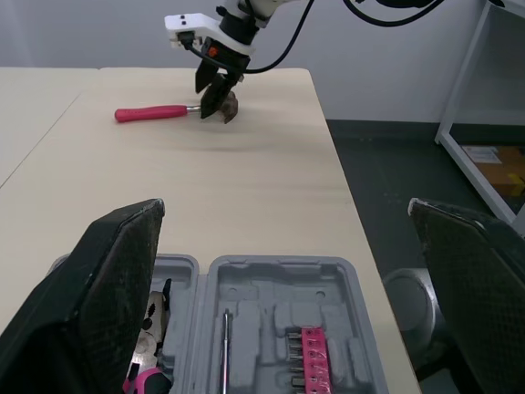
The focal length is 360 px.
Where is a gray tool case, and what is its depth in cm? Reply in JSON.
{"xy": [275, 295], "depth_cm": 28.6}
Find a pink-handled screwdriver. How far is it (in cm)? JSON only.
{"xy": [161, 111], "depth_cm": 51.6}
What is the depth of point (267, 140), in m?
0.477
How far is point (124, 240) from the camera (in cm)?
7.3
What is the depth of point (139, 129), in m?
0.495
